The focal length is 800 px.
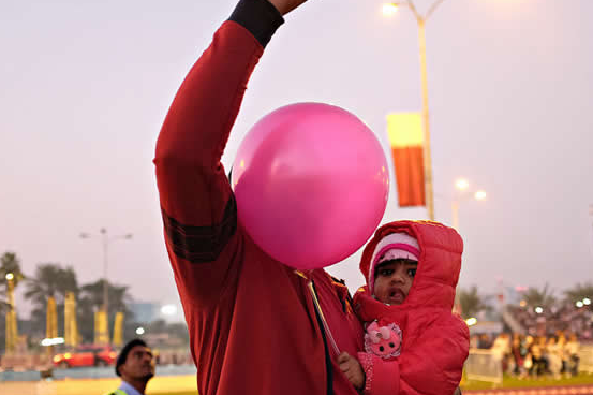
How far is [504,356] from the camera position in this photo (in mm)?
30016

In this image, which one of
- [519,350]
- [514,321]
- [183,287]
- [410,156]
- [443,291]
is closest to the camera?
[183,287]

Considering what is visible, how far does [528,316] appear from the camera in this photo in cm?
6528

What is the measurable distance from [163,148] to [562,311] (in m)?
73.9

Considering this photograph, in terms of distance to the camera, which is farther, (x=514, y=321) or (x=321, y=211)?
(x=514, y=321)

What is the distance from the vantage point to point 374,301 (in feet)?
7.66

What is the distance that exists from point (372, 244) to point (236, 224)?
29.4 inches

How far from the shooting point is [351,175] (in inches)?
77.7

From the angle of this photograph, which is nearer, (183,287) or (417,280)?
(183,287)

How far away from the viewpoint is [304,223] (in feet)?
6.24

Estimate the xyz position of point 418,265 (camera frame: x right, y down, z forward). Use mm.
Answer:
(361, 201, 2358)

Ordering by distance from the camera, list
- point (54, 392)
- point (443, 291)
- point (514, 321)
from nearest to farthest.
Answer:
1. point (443, 291)
2. point (54, 392)
3. point (514, 321)

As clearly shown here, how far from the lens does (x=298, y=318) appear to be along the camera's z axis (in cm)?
192

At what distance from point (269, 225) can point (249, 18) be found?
476 mm

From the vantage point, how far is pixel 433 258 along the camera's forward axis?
235cm

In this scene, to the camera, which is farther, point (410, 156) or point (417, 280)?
point (410, 156)

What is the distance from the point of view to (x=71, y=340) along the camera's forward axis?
240 feet

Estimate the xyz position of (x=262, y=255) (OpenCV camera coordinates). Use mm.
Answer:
(-85, 145, 1981)

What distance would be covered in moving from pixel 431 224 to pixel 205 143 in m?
0.97

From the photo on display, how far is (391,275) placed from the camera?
2.42 m

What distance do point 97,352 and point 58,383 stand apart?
24.2 m

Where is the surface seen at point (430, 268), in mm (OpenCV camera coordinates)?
(392, 209, 2338)

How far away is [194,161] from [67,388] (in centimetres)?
2410
